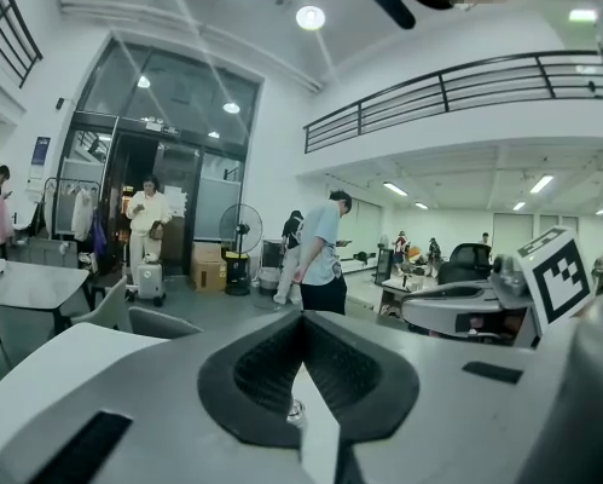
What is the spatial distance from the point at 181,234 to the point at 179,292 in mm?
1097

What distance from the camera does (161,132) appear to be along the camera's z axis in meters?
2.348

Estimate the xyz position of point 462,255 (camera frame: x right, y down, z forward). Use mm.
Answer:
(1061, 115, 993)

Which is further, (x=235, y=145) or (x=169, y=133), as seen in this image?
(x=235, y=145)

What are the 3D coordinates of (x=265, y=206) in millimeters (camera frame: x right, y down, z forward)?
(-712, -696, 3482)

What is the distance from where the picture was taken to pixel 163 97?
7.187ft

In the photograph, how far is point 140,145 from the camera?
2237mm

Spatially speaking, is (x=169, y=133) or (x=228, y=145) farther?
(x=228, y=145)

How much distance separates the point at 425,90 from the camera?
182.7 cm

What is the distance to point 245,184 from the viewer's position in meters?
3.242

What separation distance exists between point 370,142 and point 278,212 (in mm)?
2150

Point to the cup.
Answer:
(294, 410)

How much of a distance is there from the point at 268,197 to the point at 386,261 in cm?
343.8

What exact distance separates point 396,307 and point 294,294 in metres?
1.499

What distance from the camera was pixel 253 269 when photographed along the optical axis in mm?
3339

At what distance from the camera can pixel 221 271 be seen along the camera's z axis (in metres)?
2.731

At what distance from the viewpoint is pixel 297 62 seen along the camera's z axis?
285.4 centimetres
